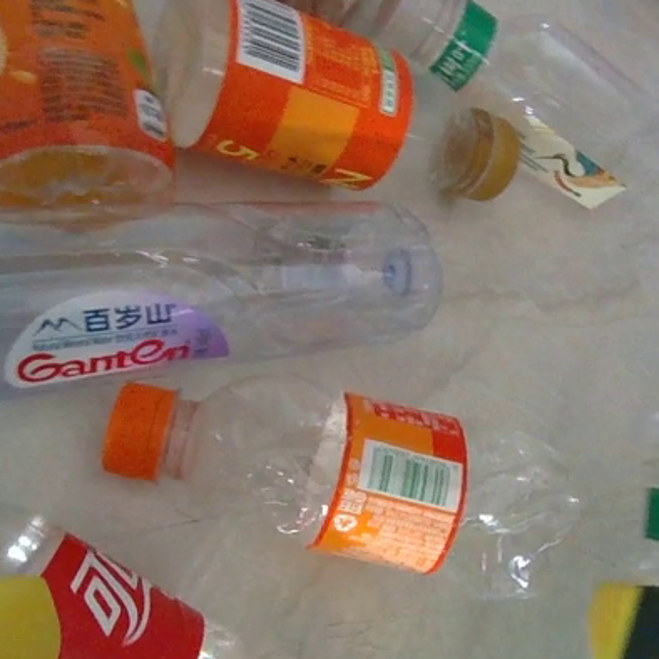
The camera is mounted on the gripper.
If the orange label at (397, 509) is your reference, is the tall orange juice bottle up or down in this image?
Up.

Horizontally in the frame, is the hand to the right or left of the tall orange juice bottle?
Right.

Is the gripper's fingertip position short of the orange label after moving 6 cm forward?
Yes.

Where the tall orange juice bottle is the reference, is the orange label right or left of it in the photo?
Right.

